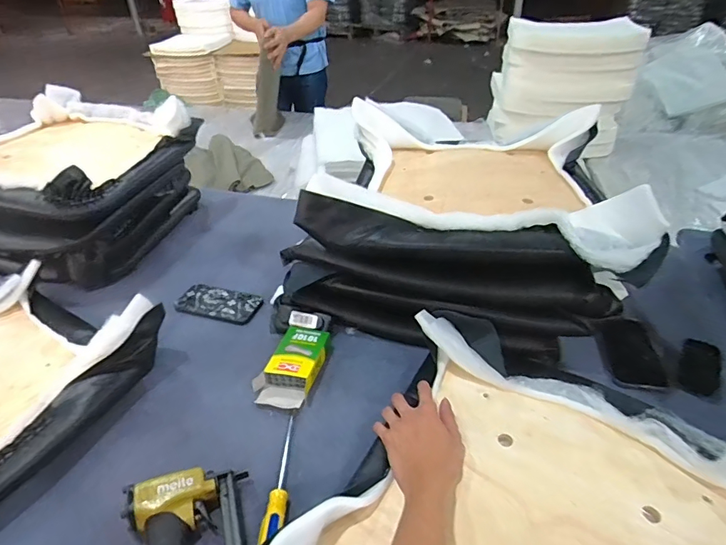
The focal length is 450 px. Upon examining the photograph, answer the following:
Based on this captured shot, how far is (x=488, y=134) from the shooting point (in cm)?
232.9

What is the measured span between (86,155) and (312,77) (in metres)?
1.958

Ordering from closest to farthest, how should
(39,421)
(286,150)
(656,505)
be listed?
(656,505) → (39,421) → (286,150)

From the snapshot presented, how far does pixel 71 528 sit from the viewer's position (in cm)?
57.8

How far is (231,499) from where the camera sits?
57.0 centimetres

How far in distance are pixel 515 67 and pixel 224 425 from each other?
2.021 meters

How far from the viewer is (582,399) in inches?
25.13

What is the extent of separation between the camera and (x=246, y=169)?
1.800 m

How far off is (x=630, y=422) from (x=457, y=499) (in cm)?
26.1

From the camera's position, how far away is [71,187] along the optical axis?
33.28 inches

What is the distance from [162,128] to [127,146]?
3.69 inches

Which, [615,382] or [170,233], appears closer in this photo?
[615,382]

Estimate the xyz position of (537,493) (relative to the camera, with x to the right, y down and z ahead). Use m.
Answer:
(0.209, 0.265, 0.542)

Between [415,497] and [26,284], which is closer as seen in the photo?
[415,497]

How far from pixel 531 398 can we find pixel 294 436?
13.86 inches

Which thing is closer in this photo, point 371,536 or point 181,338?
point 371,536

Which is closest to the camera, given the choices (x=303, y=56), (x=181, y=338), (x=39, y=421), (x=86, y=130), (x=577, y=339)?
(x=39, y=421)

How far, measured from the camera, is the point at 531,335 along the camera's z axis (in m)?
0.745

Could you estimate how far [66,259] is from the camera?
0.905m

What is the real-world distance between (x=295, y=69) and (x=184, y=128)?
1801 mm

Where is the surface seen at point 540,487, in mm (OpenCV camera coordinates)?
(215, 260, 549)

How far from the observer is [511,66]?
210.7cm

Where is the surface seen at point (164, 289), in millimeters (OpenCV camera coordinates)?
(-447, 37, 1019)
